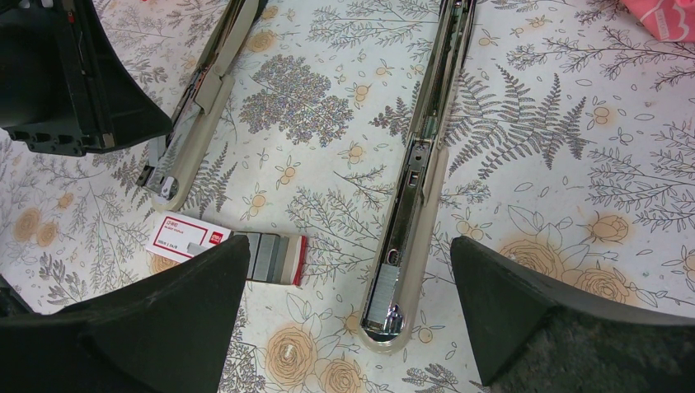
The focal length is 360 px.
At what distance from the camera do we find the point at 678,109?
0.229 meters

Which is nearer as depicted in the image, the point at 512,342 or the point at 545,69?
the point at 512,342

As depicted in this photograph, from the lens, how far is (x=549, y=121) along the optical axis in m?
0.253

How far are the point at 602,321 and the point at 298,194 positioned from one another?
0.831 feet

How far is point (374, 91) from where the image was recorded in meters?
0.310

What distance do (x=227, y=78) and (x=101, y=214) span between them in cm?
19.0

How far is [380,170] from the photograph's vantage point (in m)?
0.282

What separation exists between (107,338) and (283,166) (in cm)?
25.4

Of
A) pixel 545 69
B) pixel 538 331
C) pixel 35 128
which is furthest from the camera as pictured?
pixel 545 69

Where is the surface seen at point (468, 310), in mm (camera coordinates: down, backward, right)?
(42, -129, 44)

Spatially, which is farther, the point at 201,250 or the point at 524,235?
the point at 201,250

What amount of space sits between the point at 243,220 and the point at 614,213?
271mm

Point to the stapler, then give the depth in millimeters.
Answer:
(406, 213), 233 millimeters

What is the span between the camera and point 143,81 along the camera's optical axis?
0.421 meters

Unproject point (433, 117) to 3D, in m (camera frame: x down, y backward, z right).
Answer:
(-0.057, -0.255, 0.061)

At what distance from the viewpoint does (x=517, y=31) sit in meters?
0.286

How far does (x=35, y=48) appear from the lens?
20.3cm

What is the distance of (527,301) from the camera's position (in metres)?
0.085
